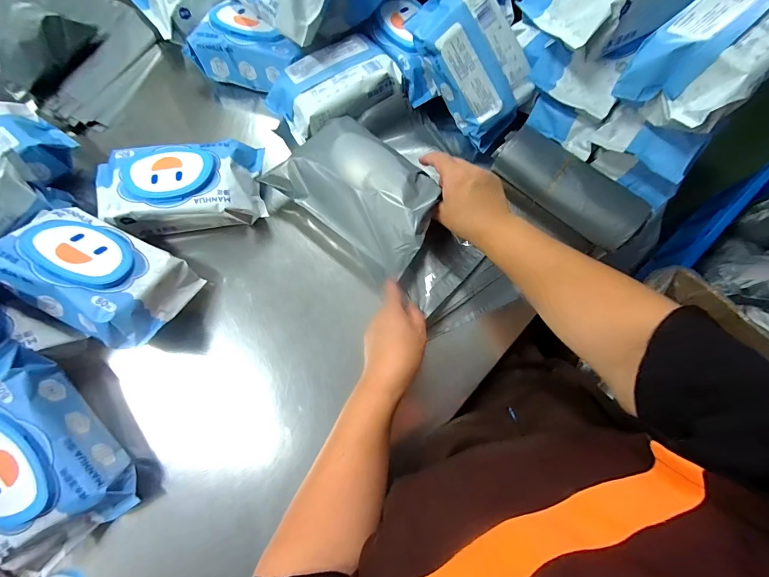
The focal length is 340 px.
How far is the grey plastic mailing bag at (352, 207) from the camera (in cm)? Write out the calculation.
Edge pixels: (300, 145), (419, 249)
Real span ≈ 20.2 cm
Apparent span = √((419 − 300)² + (249 − 145)²) = 158 px
Distance from the camera = focal length × real span ÷ apparent span = 340 × 20.2 ÷ 158 = 43.5 cm
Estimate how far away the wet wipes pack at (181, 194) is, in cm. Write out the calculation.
Edge pixels: (96, 195), (259, 183)
Real span ≈ 21.7 cm
Apparent span = √((259 − 96)² + (195 − 183)²) = 163 px
Distance from the camera = focal length × real span ÷ apparent span = 340 × 21.7 ÷ 163 = 45.3 cm
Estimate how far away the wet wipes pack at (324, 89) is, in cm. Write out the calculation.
Edge pixels: (274, 114), (389, 57)
Real span ≈ 18.3 cm
Apparent span = √((389 − 274)² + (114 − 57)²) = 128 px
Distance from the camera = focal length × real span ÷ apparent span = 340 × 18.3 ÷ 128 = 48.6 cm
